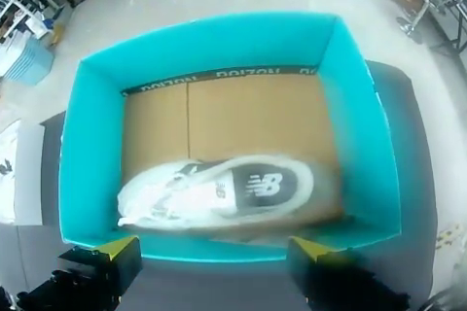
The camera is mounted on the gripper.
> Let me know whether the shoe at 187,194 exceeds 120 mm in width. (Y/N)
N
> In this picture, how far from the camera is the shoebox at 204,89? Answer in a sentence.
Looking through the camera, the shoebox at 204,89 is about 362 mm away.
